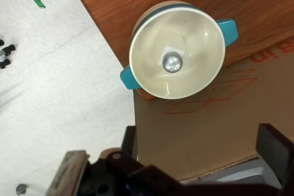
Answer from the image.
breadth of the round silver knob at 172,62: 1.0 in
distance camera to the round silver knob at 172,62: 10.6 in
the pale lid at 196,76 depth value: 12.2 in
